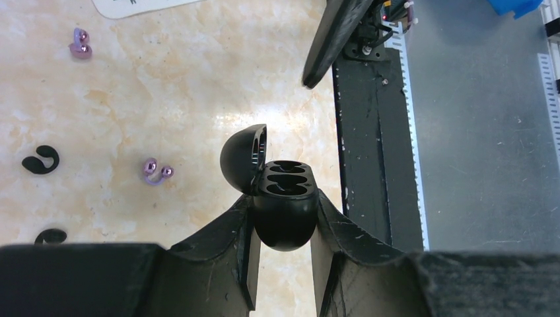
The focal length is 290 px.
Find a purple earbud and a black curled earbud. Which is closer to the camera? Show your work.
Purple earbud: at (150, 165), depth ≈ 28.9 cm
Black curled earbud: at (53, 236), depth ≈ 25.1 cm
Depths: 25.1 < 28.9
Closer: black curled earbud
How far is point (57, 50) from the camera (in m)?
0.282
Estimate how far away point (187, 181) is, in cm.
30.6
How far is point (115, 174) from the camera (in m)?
0.283
